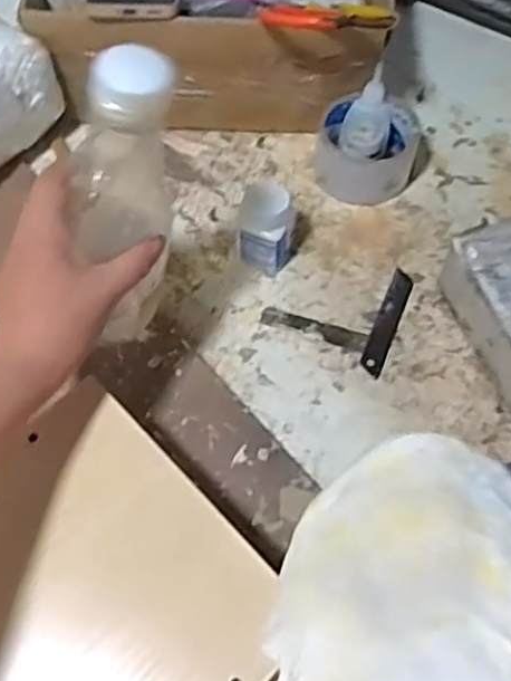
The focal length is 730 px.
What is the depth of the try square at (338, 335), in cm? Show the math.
Endpoints: (263, 310), (383, 369)
Real size ≈ 10.5 cm
Apparent size = √((383 − 263)² + (369 − 310)²) = 134 px
Distance = focal length × real size / apparent size = 730 × 10.5 / 134 = 57.2 cm
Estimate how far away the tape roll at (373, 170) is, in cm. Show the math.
Endpoints: (352, 96), (352, 204)
Real size ≈ 9.3 cm
Apparent size = 204 − 96 = 108 px
Distance = focal length × real size / apparent size = 730 × 9.3 / 108 = 62.9 cm
